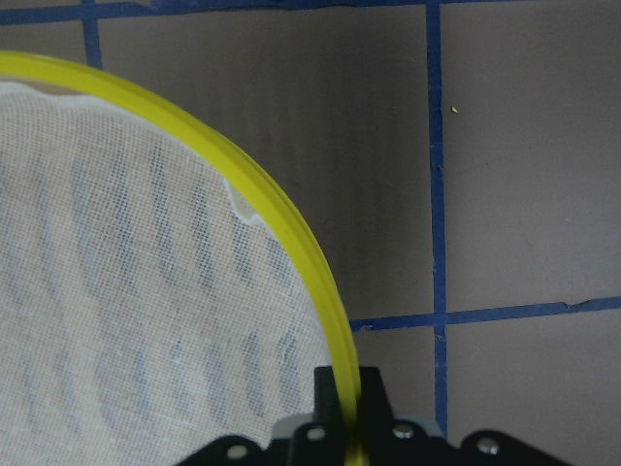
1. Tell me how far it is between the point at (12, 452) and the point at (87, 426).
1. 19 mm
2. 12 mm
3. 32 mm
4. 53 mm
3
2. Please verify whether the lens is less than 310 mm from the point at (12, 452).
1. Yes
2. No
1
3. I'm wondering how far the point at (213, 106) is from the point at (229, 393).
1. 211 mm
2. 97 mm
1
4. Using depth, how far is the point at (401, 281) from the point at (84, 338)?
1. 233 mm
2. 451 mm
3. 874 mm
1
